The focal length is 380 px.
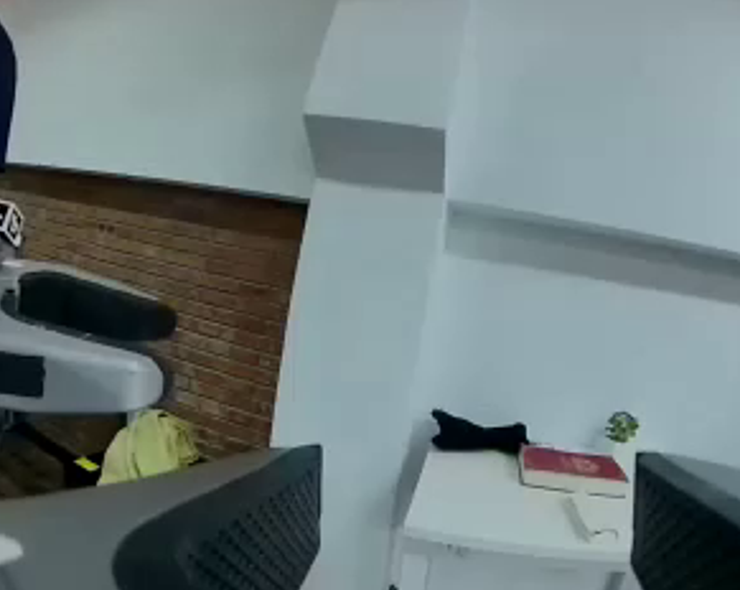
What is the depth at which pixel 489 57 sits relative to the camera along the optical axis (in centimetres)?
103.1

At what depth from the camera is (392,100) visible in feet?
3.083

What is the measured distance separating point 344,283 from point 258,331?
46.8cm

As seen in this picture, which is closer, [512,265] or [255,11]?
[512,265]

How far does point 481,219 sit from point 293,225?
0.651 meters

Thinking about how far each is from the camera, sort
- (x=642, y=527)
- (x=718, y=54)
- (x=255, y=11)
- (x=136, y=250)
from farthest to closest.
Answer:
1. (x=136, y=250)
2. (x=255, y=11)
3. (x=718, y=54)
4. (x=642, y=527)

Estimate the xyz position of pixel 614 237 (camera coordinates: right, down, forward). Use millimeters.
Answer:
(772, -183, 1051)

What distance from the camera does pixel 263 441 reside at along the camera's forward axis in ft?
4.592

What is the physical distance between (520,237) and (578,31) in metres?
0.722

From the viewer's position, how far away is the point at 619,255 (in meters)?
1.048

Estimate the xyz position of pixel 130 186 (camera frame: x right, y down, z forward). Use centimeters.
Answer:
(-107.8, -45.5, 163.8)

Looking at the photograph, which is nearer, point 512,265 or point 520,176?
point 520,176

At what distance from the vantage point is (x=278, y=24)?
128.5 cm

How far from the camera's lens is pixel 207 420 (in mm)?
1470

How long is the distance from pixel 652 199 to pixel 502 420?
0.839 meters

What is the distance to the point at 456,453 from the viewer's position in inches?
39.27

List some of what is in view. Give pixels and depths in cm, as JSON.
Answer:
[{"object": "book", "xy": [573, 466], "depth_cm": 83.4}, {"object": "table", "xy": [497, 520], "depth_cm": 66.9}]

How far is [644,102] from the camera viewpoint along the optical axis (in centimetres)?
89.1
